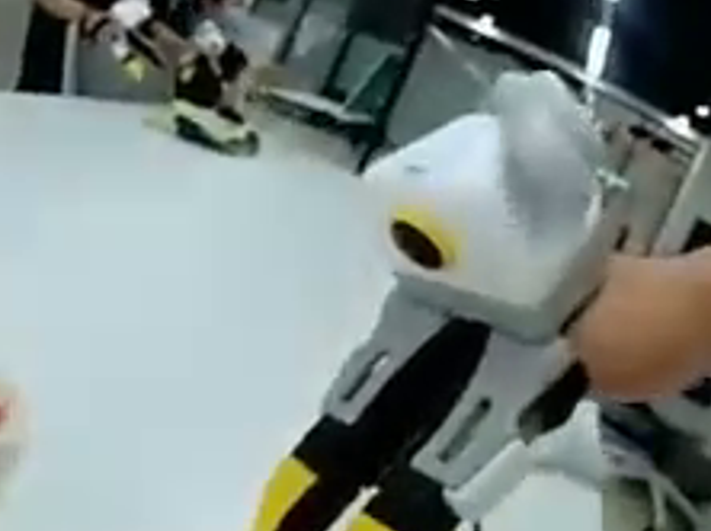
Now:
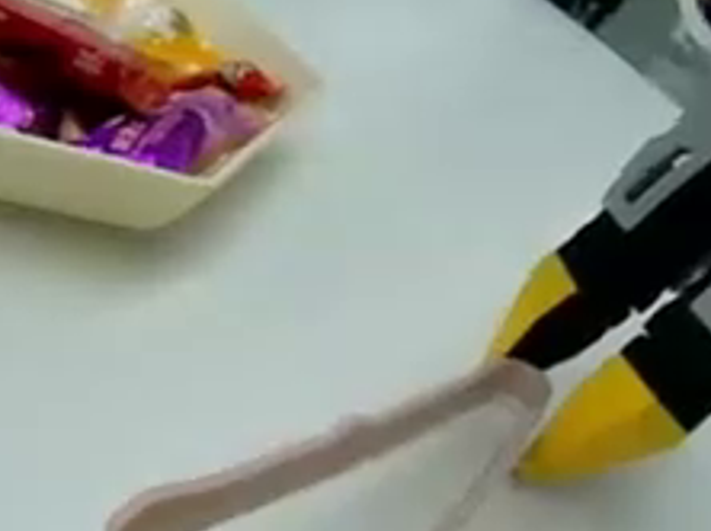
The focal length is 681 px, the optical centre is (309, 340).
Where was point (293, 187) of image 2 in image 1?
[16, 478]
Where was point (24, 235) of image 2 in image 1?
out of view
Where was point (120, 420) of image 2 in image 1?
out of view
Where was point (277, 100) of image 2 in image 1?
out of view
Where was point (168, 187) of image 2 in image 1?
out of view
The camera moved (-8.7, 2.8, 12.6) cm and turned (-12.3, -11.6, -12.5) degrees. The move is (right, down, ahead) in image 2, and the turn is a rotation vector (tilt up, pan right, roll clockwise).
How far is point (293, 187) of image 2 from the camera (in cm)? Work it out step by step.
Same point in image 1: (16, 478)
Lens distortion: too large to triangulate
Depth by eye ≈ 25.4 cm
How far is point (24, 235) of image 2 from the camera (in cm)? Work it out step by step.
Same point in image 1: out of view, so can't triangulate
Depth by eye ≈ 17.3 cm
